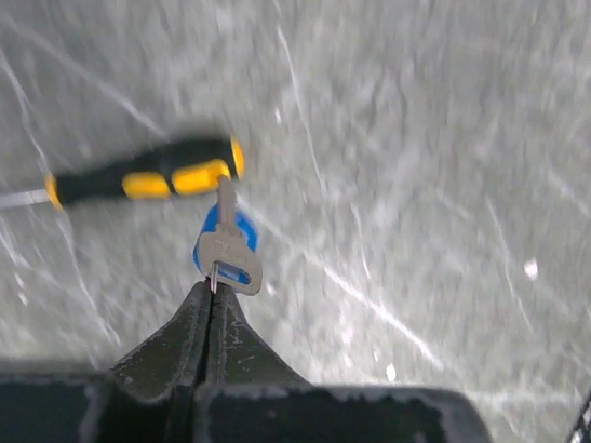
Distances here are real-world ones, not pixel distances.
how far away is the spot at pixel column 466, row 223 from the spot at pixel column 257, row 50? approx. 16 cm
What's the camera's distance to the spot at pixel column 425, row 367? approx. 30 cm
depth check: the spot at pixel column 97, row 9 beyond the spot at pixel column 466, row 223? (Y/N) N
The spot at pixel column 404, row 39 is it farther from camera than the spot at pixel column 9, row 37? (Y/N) Y
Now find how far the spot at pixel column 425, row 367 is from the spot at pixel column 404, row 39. approx. 20 cm
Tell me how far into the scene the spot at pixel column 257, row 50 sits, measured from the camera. approx. 26 cm
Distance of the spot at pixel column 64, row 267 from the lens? approx. 25 cm
